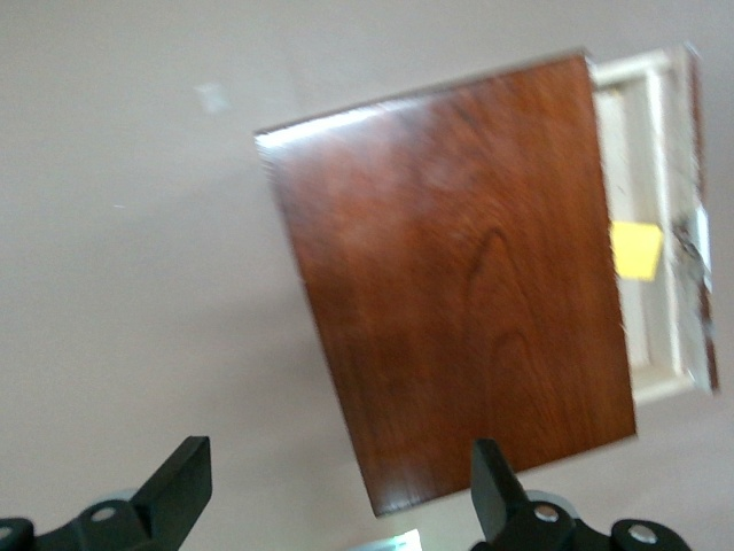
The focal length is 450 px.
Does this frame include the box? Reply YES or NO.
YES

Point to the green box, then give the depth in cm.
I don't see any green box in this image.

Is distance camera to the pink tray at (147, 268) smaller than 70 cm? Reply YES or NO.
I can't answer that: there isn't a pink tray in the photo.

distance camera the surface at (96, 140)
Its depth is about 49.4 cm.

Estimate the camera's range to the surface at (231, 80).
The depth is 49.6 cm.

